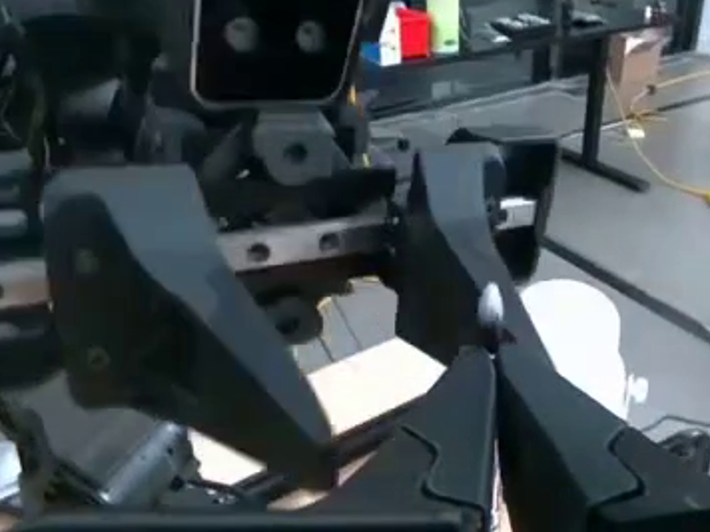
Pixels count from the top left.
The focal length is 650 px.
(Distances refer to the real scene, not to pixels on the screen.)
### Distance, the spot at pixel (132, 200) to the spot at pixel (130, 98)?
0.1 meters

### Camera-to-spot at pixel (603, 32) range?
2.4 meters

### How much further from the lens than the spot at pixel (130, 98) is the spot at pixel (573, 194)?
2.7 meters

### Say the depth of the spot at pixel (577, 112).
3.8 meters

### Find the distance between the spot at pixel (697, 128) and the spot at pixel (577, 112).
0.7 meters

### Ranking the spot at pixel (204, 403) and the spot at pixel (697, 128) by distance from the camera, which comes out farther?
The spot at pixel (697, 128)

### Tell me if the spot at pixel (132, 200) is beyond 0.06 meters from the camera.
Yes

